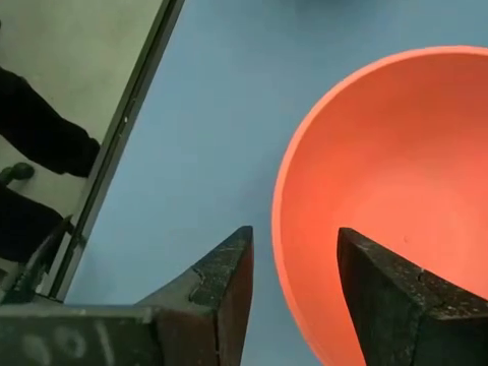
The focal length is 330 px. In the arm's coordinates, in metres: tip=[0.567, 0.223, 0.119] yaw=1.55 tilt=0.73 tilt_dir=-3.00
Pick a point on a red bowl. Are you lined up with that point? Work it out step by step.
Red bowl: pixel (435, 162)
Spot straight below the gripper: (303, 272)
Error right in the image ≈ 0.079 m
Error up in the image ≈ 0.059 m
Image right, in the arm's axes = (cos(yaw), sin(yaw)) = (cos(1.55), sin(1.55)) = (0.021, 1.000)
Image up, in the arm's axes = (-sin(yaw), cos(yaw)) = (-1.000, 0.021)
Move = error right · image right + error up · image up = 0.079 · (0.021, 1.000) + 0.059 · (-1.000, 0.021) = (-0.057, 0.080) m
Goal = tip + move = (0.567, 0.223) + (-0.057, 0.080) = (0.510, 0.303) m
Distance to move = √((-0.057)² + 0.080²) = 0.098 m
Lined up (within 0.02 m)? 0.098 ≥ 0.02, so no
